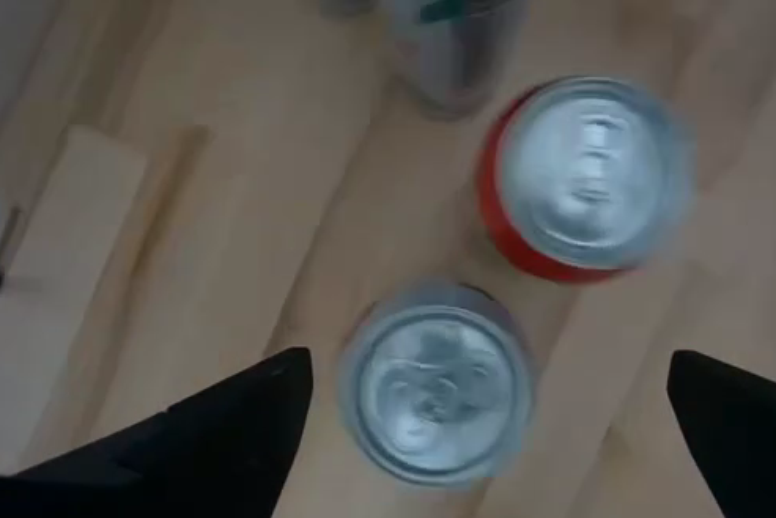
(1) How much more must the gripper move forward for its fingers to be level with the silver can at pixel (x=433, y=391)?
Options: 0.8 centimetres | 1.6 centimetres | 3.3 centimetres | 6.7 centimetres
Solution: 3.3 centimetres
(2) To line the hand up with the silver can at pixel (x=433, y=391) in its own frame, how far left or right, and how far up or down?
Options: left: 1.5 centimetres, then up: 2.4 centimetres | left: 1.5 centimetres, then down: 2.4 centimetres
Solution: left: 1.5 centimetres, then down: 2.4 centimetres
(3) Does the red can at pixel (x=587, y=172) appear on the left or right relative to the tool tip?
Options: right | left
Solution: right
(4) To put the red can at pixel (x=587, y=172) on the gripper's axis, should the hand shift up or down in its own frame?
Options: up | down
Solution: up
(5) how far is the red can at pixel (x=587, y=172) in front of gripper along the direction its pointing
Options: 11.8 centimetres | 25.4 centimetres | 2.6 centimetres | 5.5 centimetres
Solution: 5.5 centimetres
